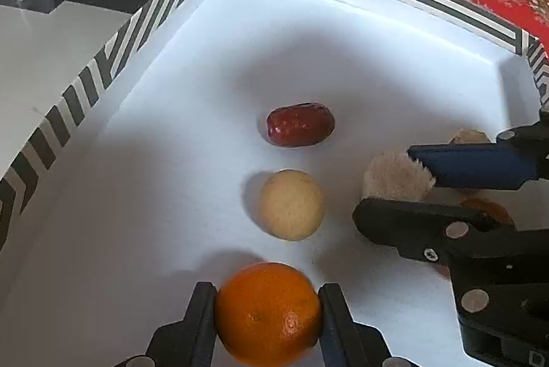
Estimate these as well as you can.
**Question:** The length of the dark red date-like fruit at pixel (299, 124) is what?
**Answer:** It measures roughly 3.0 centimetres.

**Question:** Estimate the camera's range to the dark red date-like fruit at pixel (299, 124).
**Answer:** 15.8 centimetres.

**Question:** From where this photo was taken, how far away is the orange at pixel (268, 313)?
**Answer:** 10.4 centimetres.

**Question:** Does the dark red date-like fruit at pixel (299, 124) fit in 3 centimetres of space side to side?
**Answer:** yes

